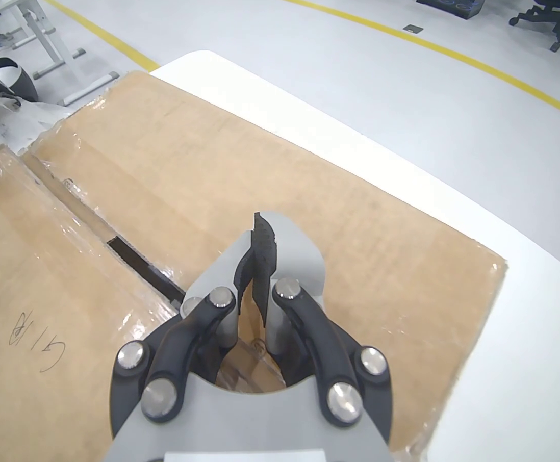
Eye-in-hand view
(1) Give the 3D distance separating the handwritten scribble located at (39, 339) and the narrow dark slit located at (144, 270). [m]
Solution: About 0.060 m
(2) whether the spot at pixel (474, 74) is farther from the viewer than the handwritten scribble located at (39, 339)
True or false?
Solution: True
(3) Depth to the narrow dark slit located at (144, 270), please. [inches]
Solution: About 5.0 in
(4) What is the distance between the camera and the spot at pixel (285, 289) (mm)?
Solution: About 83 mm
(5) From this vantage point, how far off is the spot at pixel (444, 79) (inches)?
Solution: About 58.2 in
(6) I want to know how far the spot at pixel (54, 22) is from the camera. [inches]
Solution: About 86.8 in
